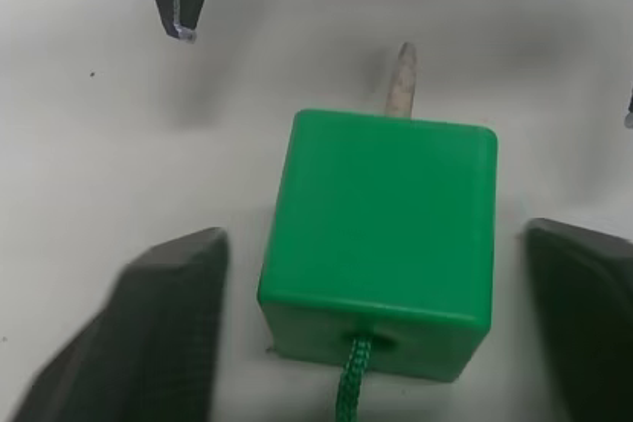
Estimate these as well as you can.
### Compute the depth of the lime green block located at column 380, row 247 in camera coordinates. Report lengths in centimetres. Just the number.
7.6

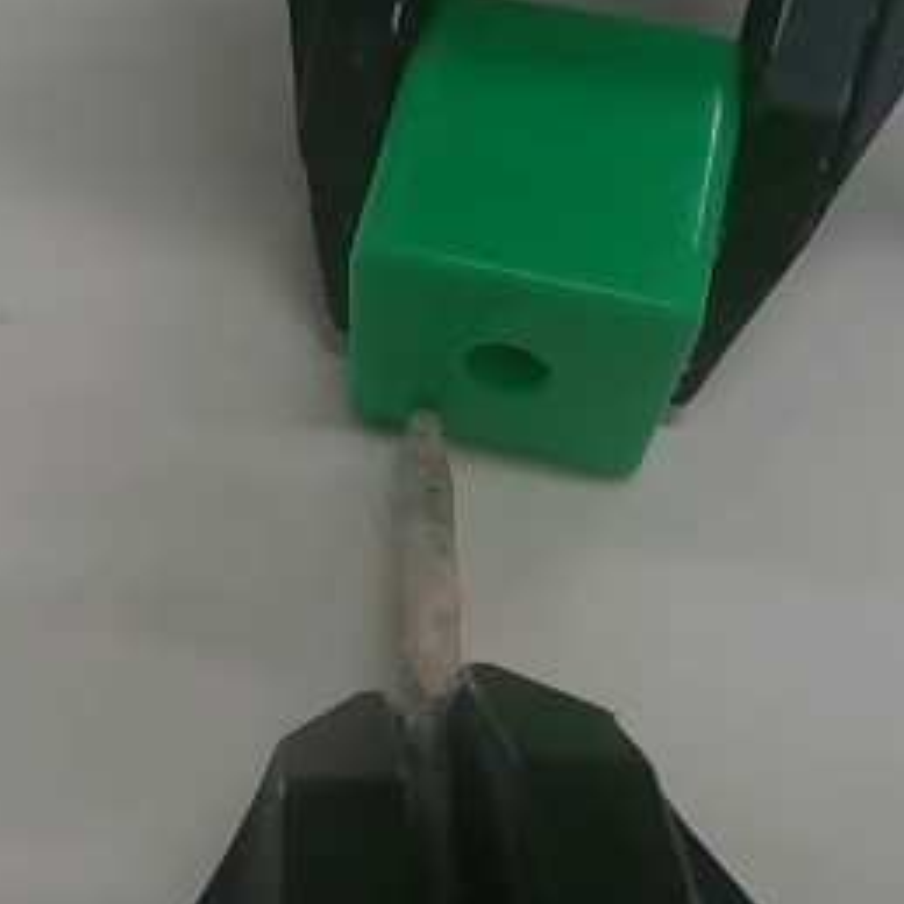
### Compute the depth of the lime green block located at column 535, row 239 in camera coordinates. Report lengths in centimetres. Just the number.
10.8

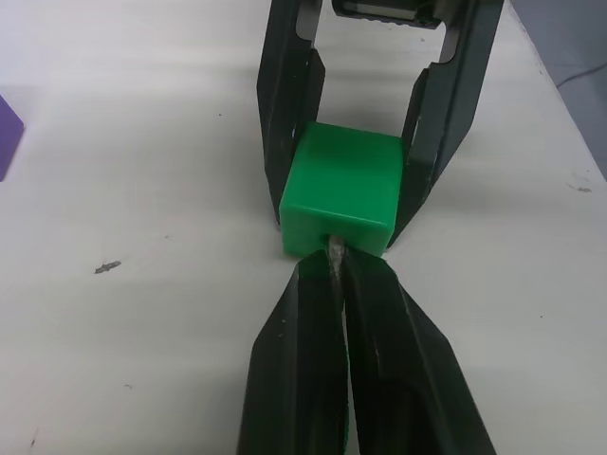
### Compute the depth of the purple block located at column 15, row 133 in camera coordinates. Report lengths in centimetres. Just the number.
13.7

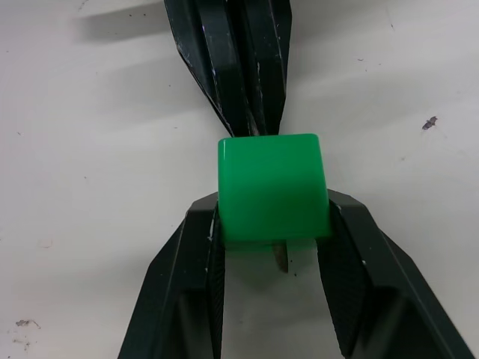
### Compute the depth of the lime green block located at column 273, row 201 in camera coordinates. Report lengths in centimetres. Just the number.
7.3

